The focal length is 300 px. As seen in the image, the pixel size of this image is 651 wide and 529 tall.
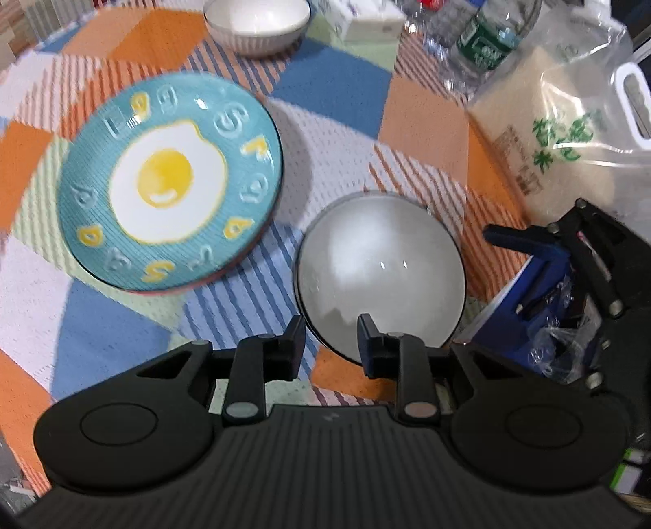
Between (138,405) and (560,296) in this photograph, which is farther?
(560,296)

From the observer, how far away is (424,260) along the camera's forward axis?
0.194 meters

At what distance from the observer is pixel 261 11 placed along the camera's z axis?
28.0cm

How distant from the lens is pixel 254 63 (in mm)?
294

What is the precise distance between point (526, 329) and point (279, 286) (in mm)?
290

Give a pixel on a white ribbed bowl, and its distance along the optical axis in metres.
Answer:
[256, 24], 0.290 metres

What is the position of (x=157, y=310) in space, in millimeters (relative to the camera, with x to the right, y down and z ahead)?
(-145, 48, 224)

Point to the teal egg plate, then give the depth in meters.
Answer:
(171,183), 0.225 meters

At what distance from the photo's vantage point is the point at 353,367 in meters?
0.254

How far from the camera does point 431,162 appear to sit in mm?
318

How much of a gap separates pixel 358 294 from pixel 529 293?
26.6cm

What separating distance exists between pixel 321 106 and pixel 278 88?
5.2 centimetres

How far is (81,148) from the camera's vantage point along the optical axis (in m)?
0.189

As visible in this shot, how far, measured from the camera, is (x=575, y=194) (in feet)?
0.806

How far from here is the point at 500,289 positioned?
30.6 cm

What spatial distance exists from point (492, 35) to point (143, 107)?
38.1 cm

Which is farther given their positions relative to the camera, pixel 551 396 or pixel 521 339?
pixel 521 339

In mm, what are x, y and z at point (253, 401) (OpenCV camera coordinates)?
(-18, 35, 65)
